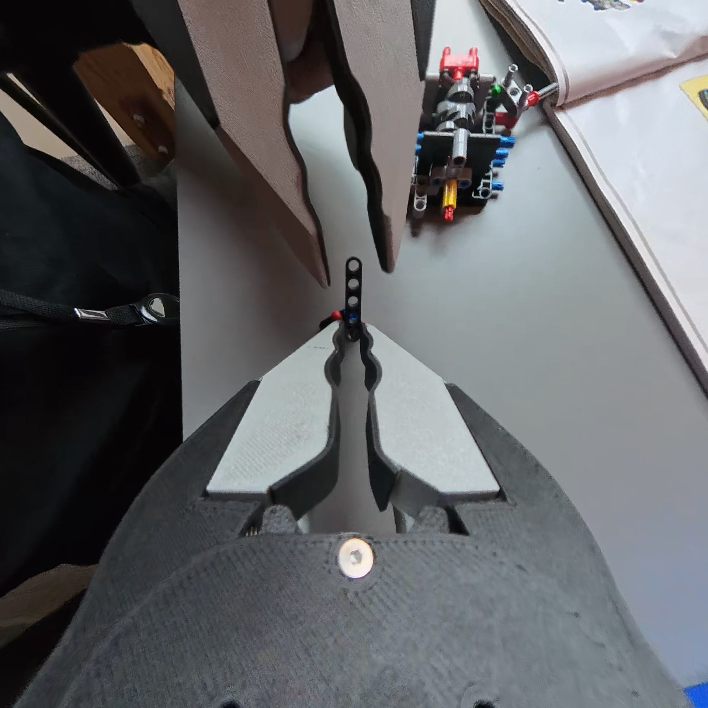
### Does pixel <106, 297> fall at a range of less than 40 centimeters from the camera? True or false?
true

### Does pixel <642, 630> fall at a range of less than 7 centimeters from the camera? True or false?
false

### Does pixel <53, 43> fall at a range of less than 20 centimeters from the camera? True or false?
false

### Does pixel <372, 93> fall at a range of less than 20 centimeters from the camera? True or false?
true

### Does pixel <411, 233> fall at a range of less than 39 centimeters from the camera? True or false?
true

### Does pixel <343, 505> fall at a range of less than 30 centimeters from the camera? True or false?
true

